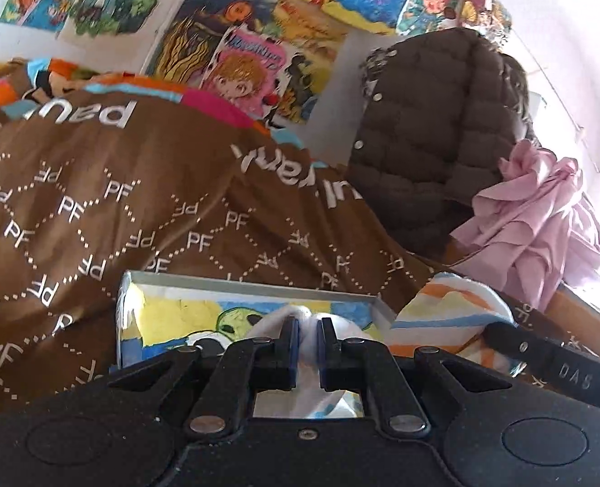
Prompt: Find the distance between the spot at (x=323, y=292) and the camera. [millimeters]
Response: Maybe 454 millimeters.

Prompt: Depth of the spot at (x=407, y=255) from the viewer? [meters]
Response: I'd say 0.556 meters.

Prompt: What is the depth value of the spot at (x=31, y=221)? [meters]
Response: Depth: 0.273 meters.

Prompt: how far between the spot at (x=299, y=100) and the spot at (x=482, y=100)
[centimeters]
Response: It's about 55.9 centimeters.

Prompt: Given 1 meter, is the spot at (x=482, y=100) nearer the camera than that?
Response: Yep.

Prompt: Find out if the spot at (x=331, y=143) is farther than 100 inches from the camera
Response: Nope.

